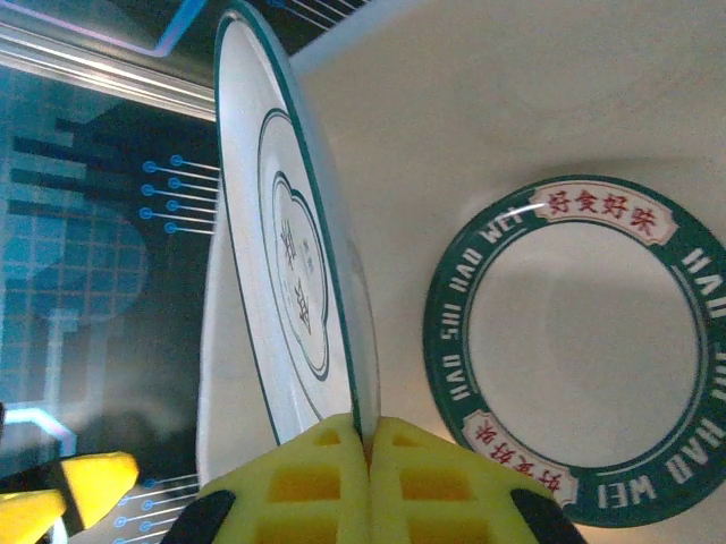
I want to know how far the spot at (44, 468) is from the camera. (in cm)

35.5 cm.

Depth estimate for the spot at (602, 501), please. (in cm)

22.1 cm.

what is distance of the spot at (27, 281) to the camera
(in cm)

60.7 cm.

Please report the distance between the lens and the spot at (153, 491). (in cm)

72.8 cm.

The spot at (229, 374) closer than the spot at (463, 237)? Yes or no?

Yes.

